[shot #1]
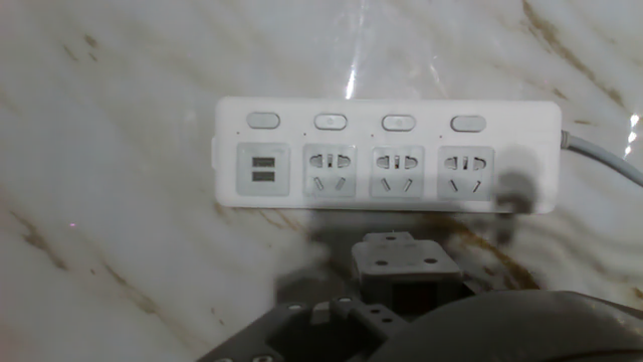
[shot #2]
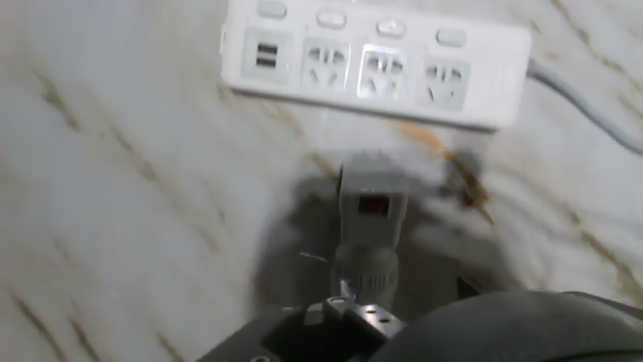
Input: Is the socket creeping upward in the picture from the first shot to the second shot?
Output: Yes
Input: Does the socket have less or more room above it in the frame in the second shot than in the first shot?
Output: Less
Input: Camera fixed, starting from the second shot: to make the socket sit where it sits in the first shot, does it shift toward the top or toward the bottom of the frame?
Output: Toward the bottom
